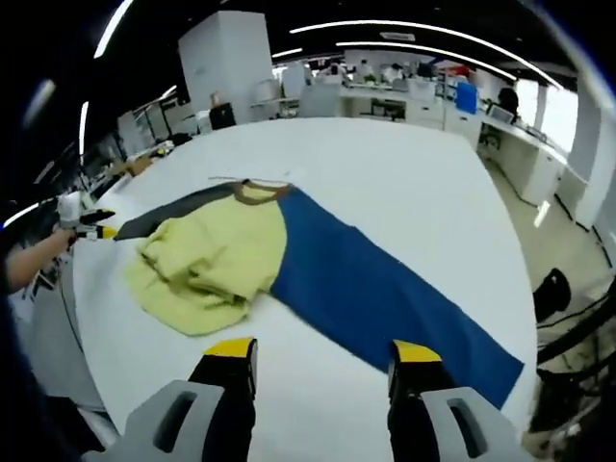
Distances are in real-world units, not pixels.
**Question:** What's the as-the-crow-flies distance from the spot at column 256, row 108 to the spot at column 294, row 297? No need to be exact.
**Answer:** approx 306 centimeters

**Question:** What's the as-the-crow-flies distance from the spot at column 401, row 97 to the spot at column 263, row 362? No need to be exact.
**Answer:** approx 238 centimeters

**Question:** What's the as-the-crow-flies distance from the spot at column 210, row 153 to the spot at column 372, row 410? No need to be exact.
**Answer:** approx 91 centimeters

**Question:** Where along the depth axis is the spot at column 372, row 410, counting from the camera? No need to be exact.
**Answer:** Roughly 13 centimeters.

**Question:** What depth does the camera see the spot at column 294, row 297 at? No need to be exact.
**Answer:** Roughly 22 centimeters from the viewpoint.

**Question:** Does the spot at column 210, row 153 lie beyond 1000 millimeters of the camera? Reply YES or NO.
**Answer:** NO

